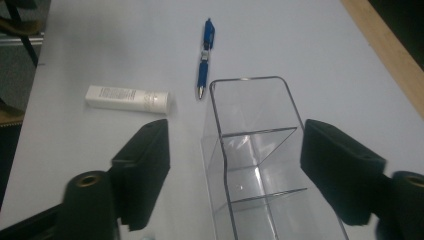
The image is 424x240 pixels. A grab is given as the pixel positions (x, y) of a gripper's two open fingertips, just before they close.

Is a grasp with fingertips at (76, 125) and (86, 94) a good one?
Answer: No

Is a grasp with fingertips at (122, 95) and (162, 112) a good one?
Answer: No

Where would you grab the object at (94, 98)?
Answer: [[105, 125], [156, 83]]

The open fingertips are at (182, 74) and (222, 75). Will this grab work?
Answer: Yes

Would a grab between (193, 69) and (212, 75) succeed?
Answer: Yes

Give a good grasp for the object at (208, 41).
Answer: [[186, 56], [223, 62]]

